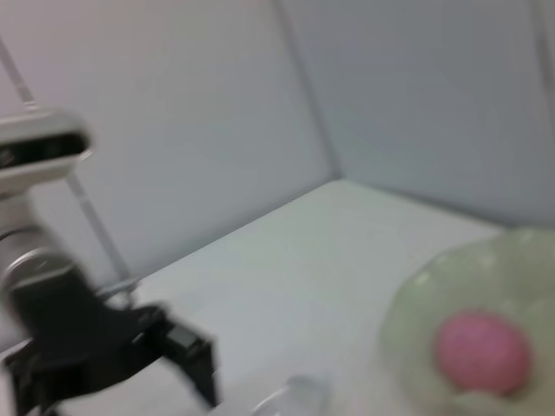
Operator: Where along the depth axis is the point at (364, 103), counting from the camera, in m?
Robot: around 0.777 meters
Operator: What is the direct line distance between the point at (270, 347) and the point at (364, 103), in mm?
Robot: around 341 millimeters
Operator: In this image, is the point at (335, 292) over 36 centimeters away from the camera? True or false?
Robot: true
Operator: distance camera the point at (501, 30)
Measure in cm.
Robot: around 53.6 centimeters
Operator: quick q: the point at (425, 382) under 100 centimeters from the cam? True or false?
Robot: true
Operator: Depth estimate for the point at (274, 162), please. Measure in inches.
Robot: around 35.5 inches
